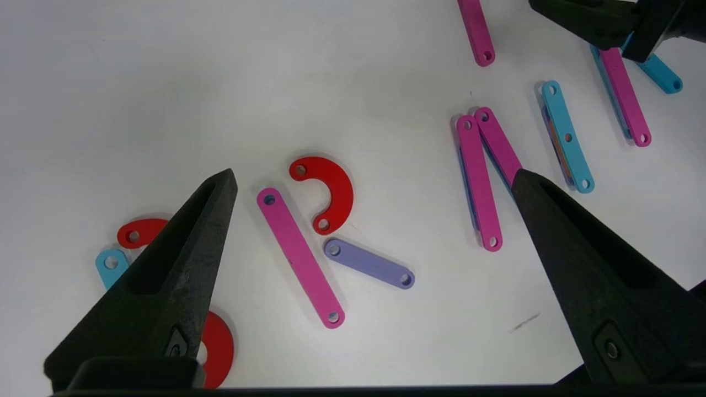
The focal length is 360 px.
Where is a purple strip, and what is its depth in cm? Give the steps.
Pixel: (368, 263)
Edge pixels: (323, 244), (414, 282)
Size in the image = sqrt((414 - 323)**2 + (282 - 244)**2) = 99 px
True size ~ 9.0 cm
Distance from the camera = focal length * true size / size in the image = 360 * 9.0 / 99 = 32.7 cm
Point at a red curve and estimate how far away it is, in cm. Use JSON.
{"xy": [342, 193], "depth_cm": 30.7}
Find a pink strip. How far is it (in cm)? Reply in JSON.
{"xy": [300, 258], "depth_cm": 29.5}
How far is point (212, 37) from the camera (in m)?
0.292
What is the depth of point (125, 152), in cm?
27.6
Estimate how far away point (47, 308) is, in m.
0.263
